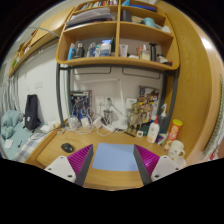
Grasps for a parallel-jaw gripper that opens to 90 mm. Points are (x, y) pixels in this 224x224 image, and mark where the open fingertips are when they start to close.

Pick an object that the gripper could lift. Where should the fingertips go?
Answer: [[64, 153], [73, 145]]

